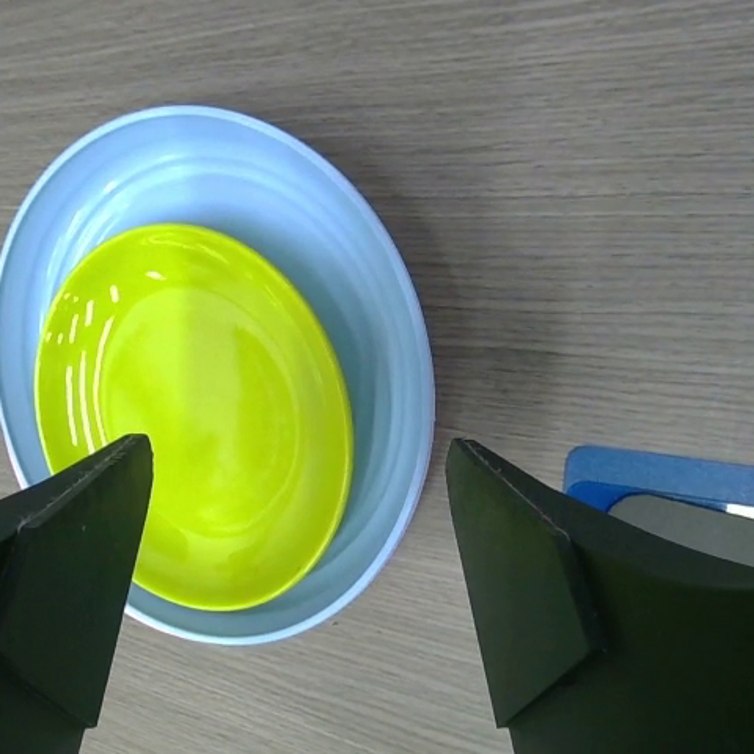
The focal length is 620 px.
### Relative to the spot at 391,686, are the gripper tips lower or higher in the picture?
In the picture, the gripper tips appear higher than the spot at 391,686.

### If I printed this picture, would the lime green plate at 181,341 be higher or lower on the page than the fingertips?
The lime green plate at 181,341 is higher in the picture.

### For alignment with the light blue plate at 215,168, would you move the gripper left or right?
I'm going with left.

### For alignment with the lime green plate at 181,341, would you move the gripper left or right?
I'm going with left.

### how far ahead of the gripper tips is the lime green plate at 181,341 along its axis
Approx. 8.3cm.

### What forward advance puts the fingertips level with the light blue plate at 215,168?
11.9cm more.

